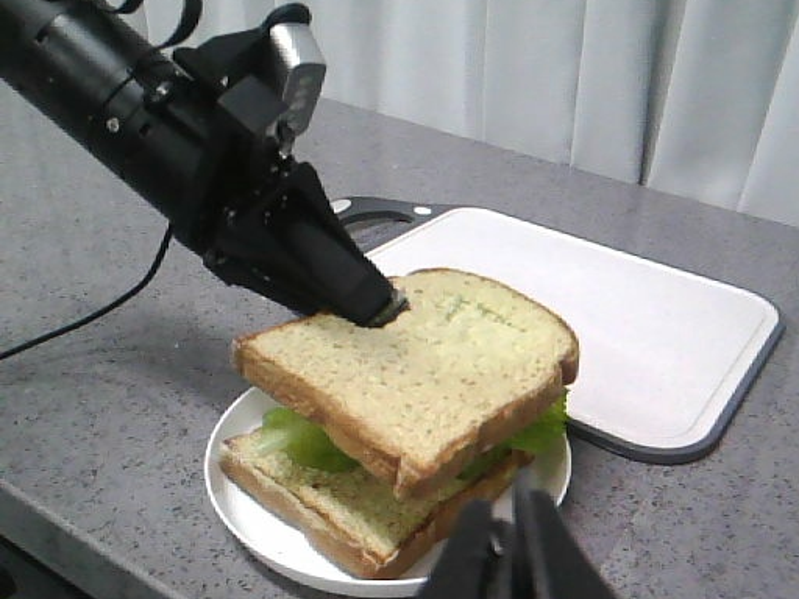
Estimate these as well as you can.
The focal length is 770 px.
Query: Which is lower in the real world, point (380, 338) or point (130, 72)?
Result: It's point (380, 338).
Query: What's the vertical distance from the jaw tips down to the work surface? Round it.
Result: The drop is 19 cm.
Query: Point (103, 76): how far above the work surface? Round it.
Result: Its height is 18 cm.
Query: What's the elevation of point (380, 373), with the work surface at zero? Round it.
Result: Its height is 8 cm.
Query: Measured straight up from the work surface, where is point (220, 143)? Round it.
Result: It's 17 cm up.
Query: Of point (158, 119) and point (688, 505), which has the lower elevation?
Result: Point (688, 505) is lower.
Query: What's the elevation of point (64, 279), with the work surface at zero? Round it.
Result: It's 0 cm up.
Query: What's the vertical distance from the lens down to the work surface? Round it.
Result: It's 28 cm up.
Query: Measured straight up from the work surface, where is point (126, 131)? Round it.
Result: It's 16 cm up.
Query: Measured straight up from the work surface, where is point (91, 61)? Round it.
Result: Its height is 19 cm.
